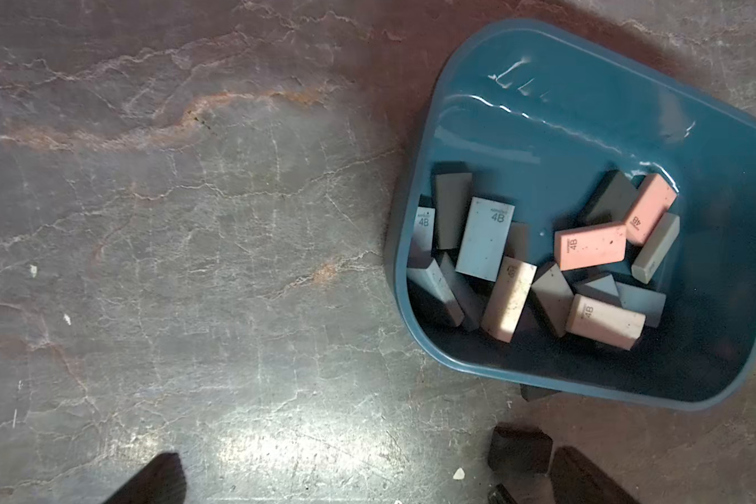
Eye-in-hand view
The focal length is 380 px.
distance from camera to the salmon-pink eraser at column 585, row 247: 25.6cm
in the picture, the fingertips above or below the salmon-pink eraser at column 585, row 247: below
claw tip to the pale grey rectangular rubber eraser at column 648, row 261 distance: 26.6cm
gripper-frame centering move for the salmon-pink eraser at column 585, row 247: right 14.9cm and down 2.3cm
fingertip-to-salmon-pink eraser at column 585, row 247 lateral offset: right 14.9cm
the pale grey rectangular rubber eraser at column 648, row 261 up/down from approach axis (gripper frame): down 3.5cm
